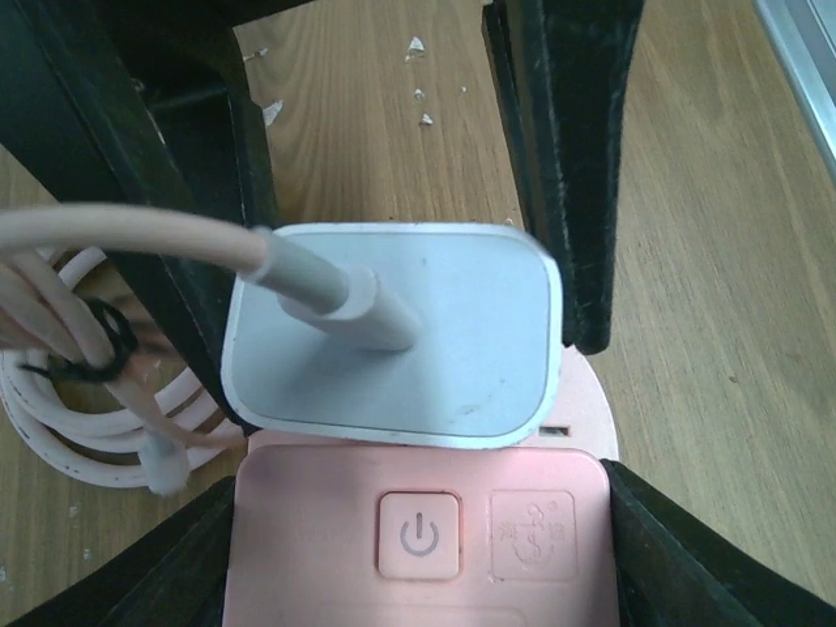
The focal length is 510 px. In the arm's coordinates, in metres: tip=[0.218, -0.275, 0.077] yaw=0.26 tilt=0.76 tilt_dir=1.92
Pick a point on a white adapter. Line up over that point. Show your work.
White adapter: pixel (474, 385)
Spot straight below the gripper: (420, 502)
Error right in the image ~ 0.010 m
Error up in the image ~ 0.014 m
Image right, in the arm's axes = (cos(yaw), sin(yaw)) = (cos(0.26), sin(0.26)) = (0.966, 0.257)
Image up, in the arm's axes = (-sin(yaw), cos(yaw)) = (-0.257, 0.966)
Move = error right * image right + error up * image up = 0.010 * (0.966, 0.257) + 0.014 * (-0.257, 0.966) = (0.006, 0.016) m
Target = tip + move = (0.218, -0.275) + (0.006, 0.016) = (0.224, -0.259) m
Length of the move = sqrt(0.006**2 + 0.016**2) = 0.017 m
Lined up before moving (within 0.02 m)? 0.017 < 0.02, so yes
